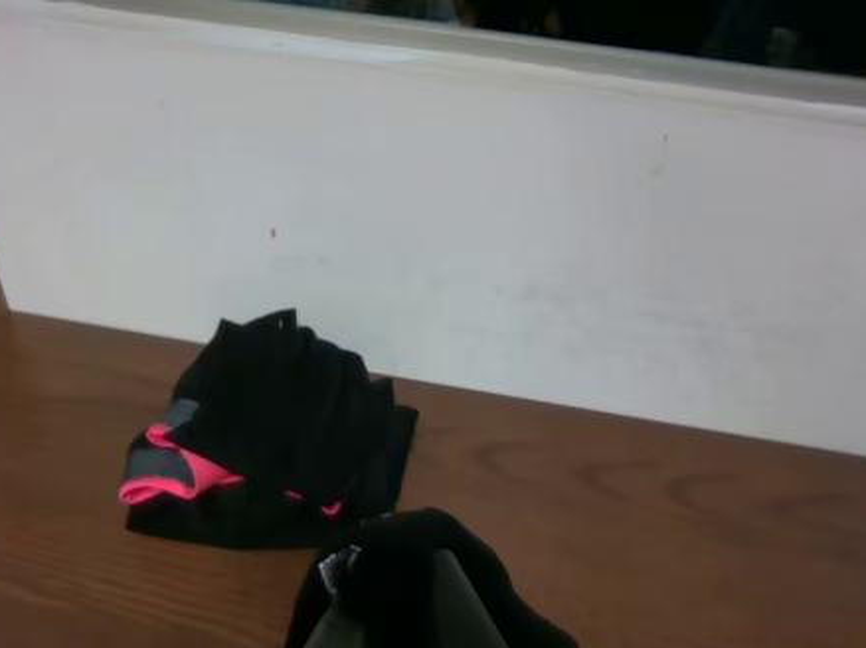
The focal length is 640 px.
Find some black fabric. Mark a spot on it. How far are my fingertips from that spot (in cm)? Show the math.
Where the fingertips would meet: pixel (383, 583), depth: about 9.5 cm
Black fabric: pixel (295, 423), depth: about 55.2 cm
Forward = object depth - fingertip depth = 55.2 - 9.5 = 45.7 cm
Right of the fingertips: about -8.0 cm
Down from the fingertips: about 2.4 cm
Distance = sqrt(forward^2 + right^2 + down^2) = sqrt(45.7^2 + (-8.0)^2 + 2.4^2) = 46.5 cm
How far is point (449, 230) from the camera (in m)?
0.65
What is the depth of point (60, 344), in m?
0.77
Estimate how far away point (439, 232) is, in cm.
64.8
